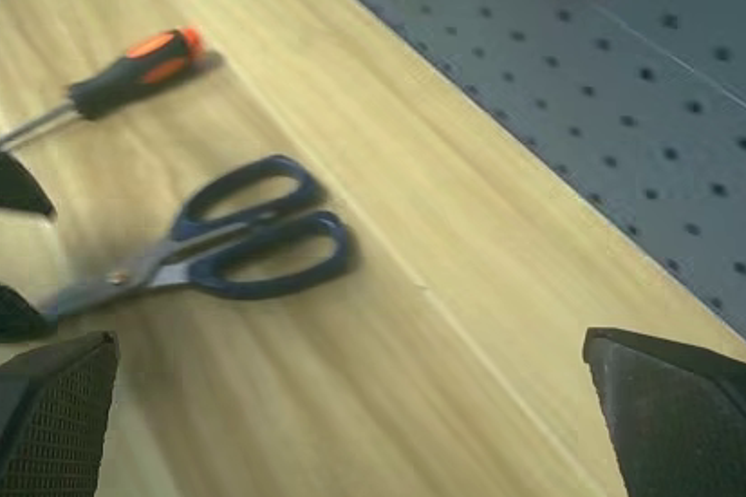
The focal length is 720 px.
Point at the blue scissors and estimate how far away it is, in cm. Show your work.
Location: (199, 250)
Opposite edges: (48, 318), (313, 211)
Span in pixels = sqrt((313 - 48)**2 + (318 - 211)**2) = 286 px
Real span ~ 14.2 cm
Distance = focal length * real span / span in pixels = 720 * 14.2 / 286 = 35.7 cm
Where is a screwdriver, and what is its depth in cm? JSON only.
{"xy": [163, 58], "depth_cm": 42.4}
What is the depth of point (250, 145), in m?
0.401
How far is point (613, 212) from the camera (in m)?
0.340
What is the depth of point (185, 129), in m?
0.415
